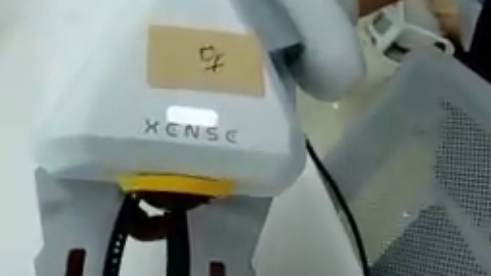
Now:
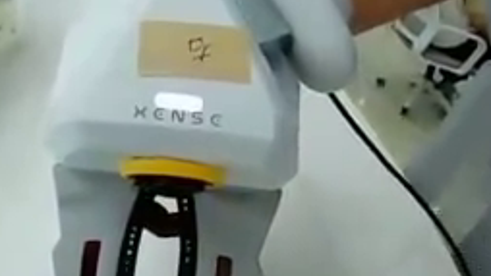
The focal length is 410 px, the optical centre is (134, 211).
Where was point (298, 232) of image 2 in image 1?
hidden
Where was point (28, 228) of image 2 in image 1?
out of view
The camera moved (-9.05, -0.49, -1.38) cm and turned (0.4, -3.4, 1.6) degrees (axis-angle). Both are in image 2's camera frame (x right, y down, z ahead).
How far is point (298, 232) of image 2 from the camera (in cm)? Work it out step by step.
In image 1: hidden, so can't triangulate
Estimated depth ≈ 31.5 cm
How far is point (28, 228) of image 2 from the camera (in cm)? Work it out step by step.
In image 1: out of view, so can't triangulate
Estimated depth ≈ 32.8 cm
